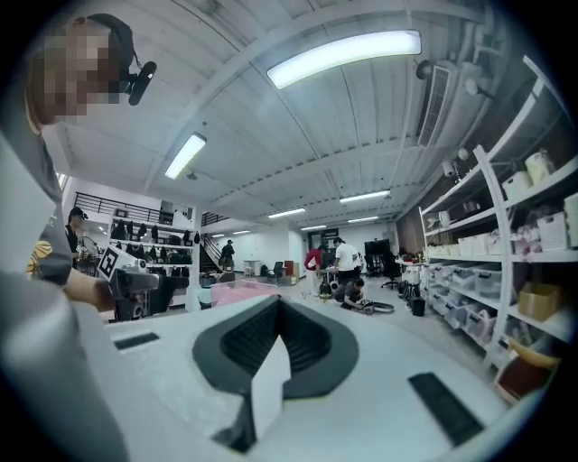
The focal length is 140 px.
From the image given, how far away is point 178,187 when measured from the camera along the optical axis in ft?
9.332

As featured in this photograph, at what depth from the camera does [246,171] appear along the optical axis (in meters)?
2.578

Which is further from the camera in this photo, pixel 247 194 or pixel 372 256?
pixel 372 256

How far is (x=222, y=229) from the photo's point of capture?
5.470 m

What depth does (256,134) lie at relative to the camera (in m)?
1.697

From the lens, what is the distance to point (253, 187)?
9.986ft

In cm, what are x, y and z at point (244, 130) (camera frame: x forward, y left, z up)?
(159.4, 50.5, 136.0)

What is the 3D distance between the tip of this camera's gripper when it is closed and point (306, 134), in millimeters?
2177

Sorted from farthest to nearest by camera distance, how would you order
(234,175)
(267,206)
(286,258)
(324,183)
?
(286,258) > (267,206) > (324,183) > (234,175)

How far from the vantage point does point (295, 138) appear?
1.795 metres

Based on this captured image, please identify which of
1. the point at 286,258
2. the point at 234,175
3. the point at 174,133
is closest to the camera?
the point at 174,133

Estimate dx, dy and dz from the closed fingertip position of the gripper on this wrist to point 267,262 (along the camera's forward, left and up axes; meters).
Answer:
(5.386, 0.553, -1.258)

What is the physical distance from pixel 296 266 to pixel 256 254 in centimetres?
174.9

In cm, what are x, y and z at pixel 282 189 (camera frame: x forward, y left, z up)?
(335.7, -1.8, 103.2)

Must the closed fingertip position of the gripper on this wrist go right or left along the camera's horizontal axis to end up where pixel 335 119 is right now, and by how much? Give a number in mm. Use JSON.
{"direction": "right", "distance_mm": 705}

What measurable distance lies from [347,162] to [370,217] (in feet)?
12.559

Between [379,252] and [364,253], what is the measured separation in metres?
0.695

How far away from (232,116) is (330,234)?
5737 mm

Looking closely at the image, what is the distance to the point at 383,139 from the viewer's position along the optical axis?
161.5 centimetres

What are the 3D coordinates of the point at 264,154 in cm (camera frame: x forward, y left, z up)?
(212.2, 29.0, 126.6)

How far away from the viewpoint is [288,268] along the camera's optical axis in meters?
5.360

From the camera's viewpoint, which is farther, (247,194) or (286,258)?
(286,258)

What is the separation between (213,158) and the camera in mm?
2085

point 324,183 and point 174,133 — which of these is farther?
point 324,183

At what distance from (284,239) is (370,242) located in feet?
12.068

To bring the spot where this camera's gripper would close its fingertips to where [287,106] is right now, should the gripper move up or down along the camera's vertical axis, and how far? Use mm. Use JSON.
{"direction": "up", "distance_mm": 1492}

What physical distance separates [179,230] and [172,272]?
0.979 meters
